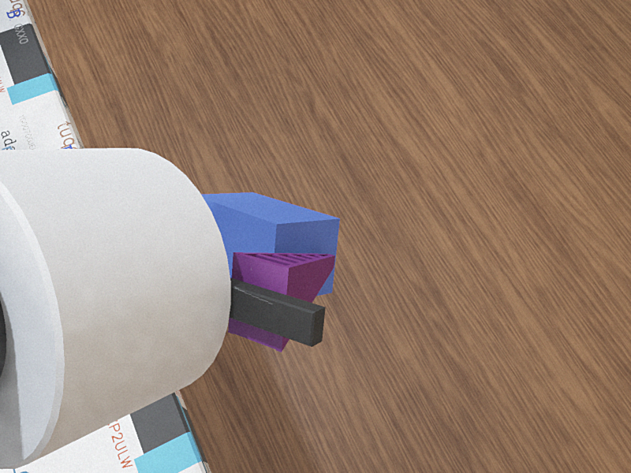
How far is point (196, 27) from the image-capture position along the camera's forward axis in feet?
4.44

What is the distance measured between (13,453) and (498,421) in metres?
0.98

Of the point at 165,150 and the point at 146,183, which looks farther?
the point at 165,150

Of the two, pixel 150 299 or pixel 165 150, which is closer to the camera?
pixel 150 299

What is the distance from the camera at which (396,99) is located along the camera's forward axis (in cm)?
127.3

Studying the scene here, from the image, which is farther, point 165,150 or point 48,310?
point 165,150

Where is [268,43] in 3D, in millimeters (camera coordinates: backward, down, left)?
(-1335, -449, 109)

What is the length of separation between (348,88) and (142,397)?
120.2cm

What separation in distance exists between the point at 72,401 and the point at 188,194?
0.199 ft

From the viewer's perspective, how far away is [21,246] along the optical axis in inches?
4.64

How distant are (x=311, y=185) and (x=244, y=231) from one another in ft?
3.19

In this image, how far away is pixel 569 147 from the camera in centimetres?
122.7

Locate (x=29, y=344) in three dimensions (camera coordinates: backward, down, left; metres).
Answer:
(-0.122, 0.023, 0.061)

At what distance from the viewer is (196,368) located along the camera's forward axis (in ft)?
0.53

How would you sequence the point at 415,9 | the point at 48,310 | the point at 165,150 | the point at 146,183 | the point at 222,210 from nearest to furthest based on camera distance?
the point at 48,310 < the point at 146,183 < the point at 222,210 < the point at 165,150 < the point at 415,9

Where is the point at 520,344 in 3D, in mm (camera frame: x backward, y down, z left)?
(-1046, 197, -374)

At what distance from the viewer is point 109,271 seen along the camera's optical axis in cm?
12.7

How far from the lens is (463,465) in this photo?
3.145 feet

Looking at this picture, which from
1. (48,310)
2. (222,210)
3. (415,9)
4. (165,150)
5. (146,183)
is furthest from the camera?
(415,9)

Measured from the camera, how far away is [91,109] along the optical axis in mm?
1250

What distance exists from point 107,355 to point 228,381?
91.9 cm

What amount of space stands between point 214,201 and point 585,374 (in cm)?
98.8

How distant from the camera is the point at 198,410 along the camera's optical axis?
98.9cm
